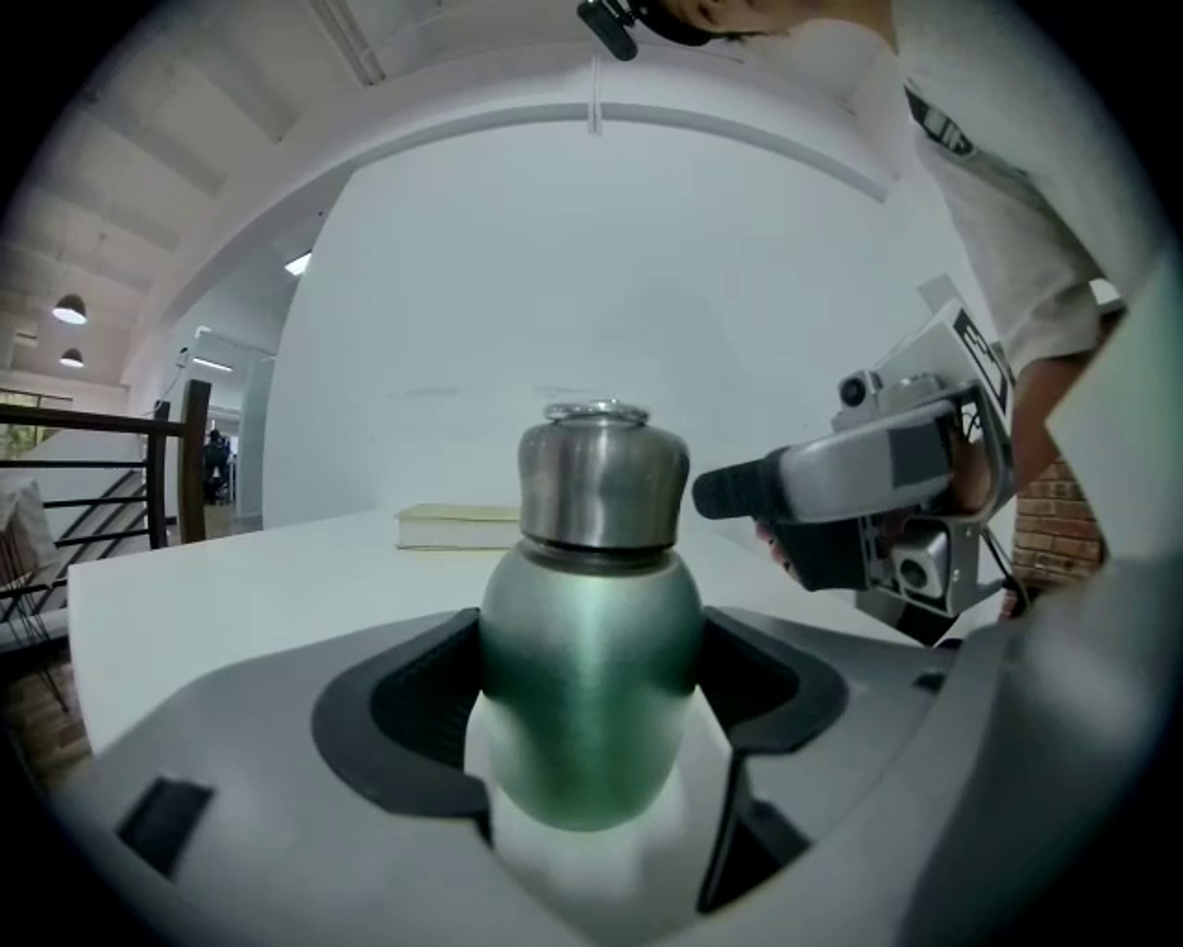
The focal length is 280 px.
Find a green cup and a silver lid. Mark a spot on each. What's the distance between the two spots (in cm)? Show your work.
Green cup: pixel (592, 685), depth ~ 6.6 cm
Silver lid: pixel (601, 479), depth ~ 7.5 cm
Gap in the image plane ~ 5.6 cm
Depth gap = 7.5 - 6.6 = 0.9 cm
Straight-line distance = sqrt(gap in the image plane**2 + depth gap**2) = sqrt(5.6**2 + 0.9**2) = 5.7 cm
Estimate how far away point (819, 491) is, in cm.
6.8
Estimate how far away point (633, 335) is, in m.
0.582
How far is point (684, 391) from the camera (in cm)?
58.0
